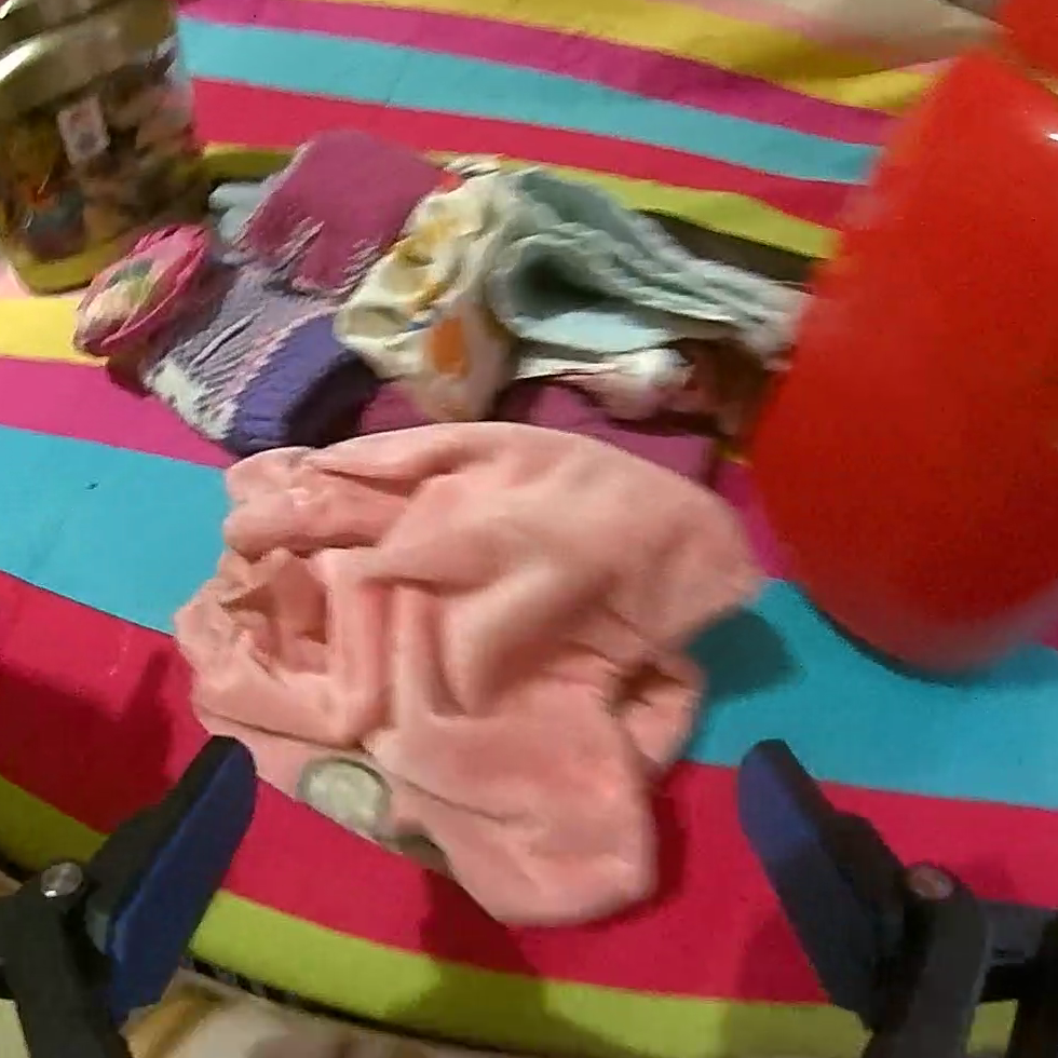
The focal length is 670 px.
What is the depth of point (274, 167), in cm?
35.3
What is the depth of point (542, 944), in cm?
15.3
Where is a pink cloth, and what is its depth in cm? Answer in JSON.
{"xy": [474, 612], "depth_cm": 16.1}
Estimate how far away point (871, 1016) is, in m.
0.055
